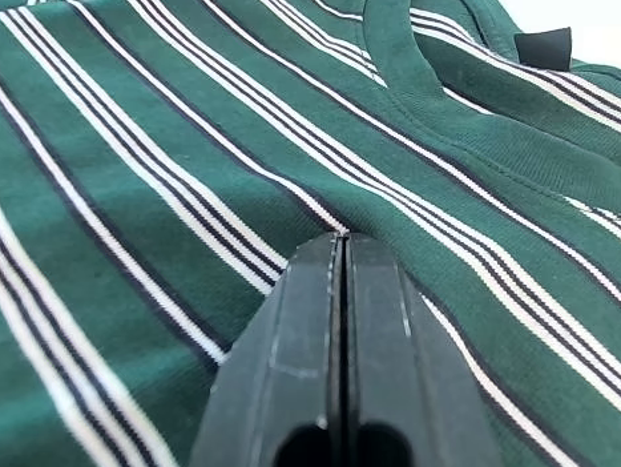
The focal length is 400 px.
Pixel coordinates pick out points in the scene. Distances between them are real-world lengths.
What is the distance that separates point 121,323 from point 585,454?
0.104 metres

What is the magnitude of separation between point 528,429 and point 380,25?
0.510ft

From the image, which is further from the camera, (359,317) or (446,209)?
(446,209)

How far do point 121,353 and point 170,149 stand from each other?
0.060 m

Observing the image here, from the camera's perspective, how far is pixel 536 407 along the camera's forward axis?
0.083 meters

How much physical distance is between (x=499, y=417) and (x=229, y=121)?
4.39 inches

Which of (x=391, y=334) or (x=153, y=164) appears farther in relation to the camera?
(x=153, y=164)

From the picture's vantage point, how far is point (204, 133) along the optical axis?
0.423 ft

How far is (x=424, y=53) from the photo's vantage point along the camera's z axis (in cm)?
15.7

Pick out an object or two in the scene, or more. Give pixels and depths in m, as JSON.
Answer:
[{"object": "collar", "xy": [430, 73], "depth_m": 0.148}]

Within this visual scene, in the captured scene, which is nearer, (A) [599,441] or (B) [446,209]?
(A) [599,441]

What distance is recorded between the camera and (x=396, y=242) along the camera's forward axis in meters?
0.100

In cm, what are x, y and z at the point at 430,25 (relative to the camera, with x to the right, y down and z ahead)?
(4.9, -8.4, 16.2)

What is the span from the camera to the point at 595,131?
0.131 meters

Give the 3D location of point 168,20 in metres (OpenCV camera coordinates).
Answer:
(-0.057, -0.086, 0.167)

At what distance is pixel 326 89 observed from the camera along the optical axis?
0.148 m

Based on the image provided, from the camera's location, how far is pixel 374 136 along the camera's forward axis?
0.134 m

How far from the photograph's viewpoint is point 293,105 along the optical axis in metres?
0.141
